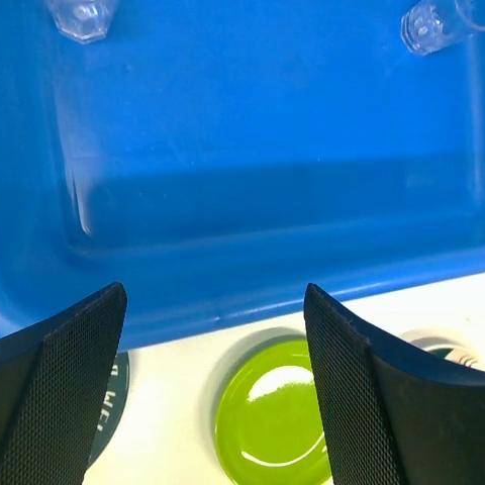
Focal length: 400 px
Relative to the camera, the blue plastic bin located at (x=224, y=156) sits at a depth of 14 inches.
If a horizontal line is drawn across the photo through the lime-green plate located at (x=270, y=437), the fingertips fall above it.
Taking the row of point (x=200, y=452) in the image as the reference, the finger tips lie above it.
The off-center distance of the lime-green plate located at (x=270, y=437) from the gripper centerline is 2 inches right.
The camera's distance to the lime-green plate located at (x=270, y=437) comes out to 14 inches.
